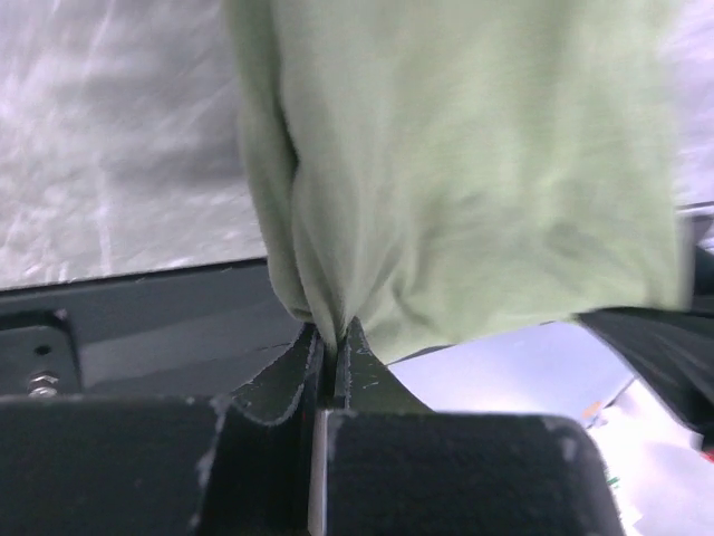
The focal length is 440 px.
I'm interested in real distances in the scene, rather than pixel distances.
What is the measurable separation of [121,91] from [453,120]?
0.459ft

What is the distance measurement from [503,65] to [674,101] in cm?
19.9

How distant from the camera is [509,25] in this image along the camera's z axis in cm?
20.0

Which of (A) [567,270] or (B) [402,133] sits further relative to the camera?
(A) [567,270]

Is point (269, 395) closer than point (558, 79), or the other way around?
point (269, 395)

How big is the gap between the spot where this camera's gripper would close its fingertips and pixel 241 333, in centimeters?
12.4

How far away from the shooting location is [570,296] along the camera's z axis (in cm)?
22.8

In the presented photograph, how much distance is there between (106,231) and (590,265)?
236 mm

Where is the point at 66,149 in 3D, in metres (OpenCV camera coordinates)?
(-0.108, -0.045, 0.161)

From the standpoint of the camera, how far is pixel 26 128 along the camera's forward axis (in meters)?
0.152

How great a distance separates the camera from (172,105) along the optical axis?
169 mm

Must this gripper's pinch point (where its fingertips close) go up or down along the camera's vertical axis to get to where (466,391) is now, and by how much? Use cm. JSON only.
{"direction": "down", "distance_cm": 11.2}

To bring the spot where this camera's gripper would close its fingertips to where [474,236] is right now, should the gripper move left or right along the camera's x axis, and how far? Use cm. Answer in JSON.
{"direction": "right", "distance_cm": 6.7}

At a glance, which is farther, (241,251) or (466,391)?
(466,391)

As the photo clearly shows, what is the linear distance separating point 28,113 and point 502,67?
197mm

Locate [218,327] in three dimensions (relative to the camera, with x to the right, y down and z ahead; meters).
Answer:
(-0.077, 0.032, 0.245)

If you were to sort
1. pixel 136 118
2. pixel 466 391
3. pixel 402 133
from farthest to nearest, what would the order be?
pixel 466 391, pixel 402 133, pixel 136 118

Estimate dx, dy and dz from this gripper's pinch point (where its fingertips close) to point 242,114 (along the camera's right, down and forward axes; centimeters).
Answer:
(-3.7, -7.7, 1.6)

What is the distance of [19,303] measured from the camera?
0.187m

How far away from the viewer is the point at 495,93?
0.210 meters

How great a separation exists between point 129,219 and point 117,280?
0.034 m

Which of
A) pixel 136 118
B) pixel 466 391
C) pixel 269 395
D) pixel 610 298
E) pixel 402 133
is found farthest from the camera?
pixel 466 391

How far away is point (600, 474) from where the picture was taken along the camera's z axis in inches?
1.24

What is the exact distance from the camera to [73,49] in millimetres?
145

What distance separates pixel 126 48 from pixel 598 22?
8.85 inches

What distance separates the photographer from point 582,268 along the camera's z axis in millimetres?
230

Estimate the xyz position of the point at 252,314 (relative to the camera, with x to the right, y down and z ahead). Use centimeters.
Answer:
(-5.9, 2.5, 25.2)
